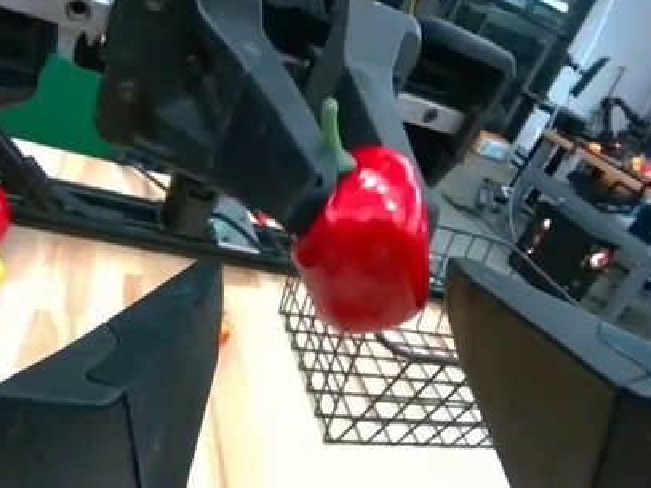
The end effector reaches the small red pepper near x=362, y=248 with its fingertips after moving 0 millimetres right, 17 millimetres up and 16 millimetres back.
